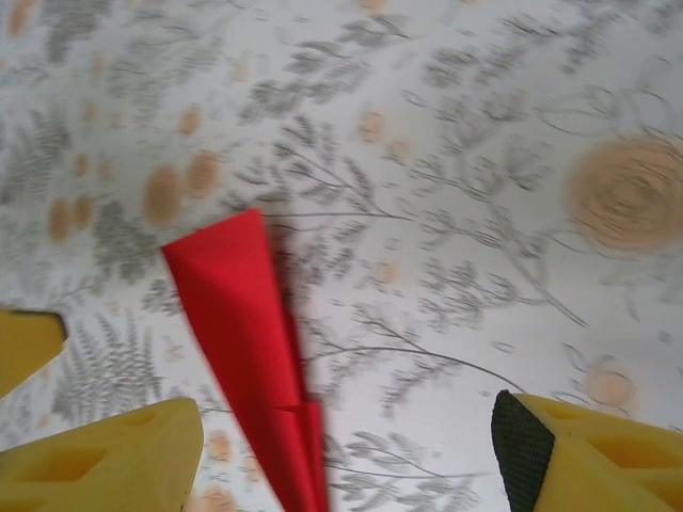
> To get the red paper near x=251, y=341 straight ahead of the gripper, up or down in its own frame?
down
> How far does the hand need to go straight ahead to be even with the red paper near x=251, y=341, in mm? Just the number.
105
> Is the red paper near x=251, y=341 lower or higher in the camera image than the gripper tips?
higher
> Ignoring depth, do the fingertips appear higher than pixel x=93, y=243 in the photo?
no
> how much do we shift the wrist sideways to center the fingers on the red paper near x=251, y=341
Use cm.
4.8 left
